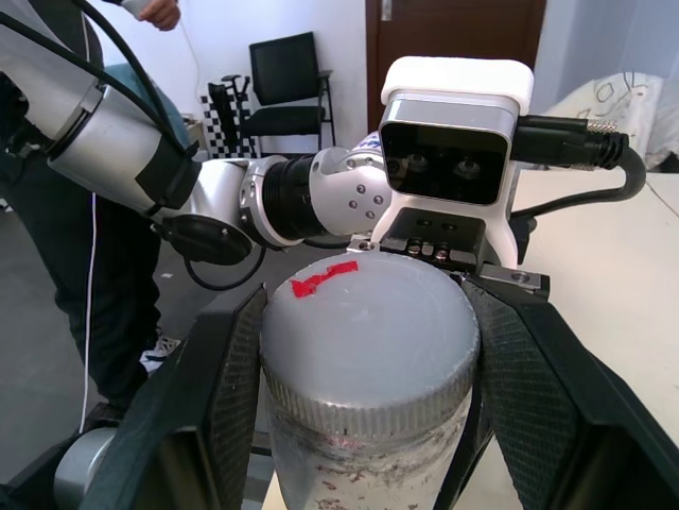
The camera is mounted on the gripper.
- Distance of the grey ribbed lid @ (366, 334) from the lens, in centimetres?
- 8.8 centimetres
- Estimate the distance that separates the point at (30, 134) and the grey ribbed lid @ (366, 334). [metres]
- 0.254 metres
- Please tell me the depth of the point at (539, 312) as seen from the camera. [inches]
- 2.9 inches
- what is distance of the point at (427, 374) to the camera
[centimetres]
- 8.0 centimetres
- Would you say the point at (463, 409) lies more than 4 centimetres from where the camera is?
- yes
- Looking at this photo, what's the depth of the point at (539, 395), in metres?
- 0.066 metres
